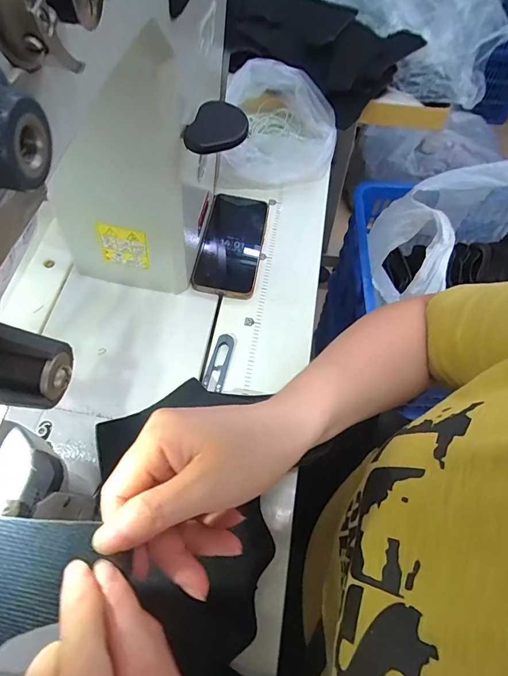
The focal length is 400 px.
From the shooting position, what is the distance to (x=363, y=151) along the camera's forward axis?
1423 mm

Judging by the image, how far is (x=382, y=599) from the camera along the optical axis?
20.8cm

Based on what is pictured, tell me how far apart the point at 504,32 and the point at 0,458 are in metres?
0.774

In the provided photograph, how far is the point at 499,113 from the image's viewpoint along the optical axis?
1674 mm

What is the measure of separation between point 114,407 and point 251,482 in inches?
9.29

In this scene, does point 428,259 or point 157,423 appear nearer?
point 157,423

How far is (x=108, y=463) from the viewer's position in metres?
0.352

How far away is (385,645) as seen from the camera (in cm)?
19.3

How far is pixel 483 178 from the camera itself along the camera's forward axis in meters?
0.764

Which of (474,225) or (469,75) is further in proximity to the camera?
(474,225)

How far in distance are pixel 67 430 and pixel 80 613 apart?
0.811 ft

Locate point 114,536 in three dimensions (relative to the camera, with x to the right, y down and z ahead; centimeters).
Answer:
(-6.6, 9.4, 18.8)

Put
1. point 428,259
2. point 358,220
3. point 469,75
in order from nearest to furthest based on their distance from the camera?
point 428,259, point 469,75, point 358,220

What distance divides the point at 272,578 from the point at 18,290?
403mm

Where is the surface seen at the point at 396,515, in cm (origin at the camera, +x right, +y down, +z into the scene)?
(8.0, 10.0, 22.4)

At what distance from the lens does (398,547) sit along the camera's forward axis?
21.7cm

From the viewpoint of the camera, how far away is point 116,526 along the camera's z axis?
19.0 centimetres

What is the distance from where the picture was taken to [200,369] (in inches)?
17.23

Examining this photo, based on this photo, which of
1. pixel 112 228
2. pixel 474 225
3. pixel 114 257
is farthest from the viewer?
pixel 474 225

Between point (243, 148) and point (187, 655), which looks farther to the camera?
point (243, 148)

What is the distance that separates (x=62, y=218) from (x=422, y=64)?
22.34 inches

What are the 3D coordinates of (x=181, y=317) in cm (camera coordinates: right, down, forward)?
(-8.5, -2.4, 46.4)

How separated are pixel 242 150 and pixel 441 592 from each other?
516 millimetres
